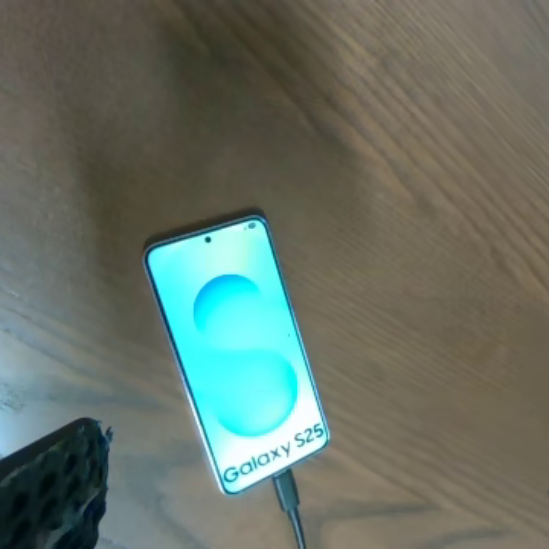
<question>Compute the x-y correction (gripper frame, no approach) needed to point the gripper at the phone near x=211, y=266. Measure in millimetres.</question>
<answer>It's 65 millimetres left and 41 millimetres down in the gripper's frame.</answer>
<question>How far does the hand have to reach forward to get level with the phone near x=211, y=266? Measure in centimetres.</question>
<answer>Looks like 17.1 centimetres.</answer>
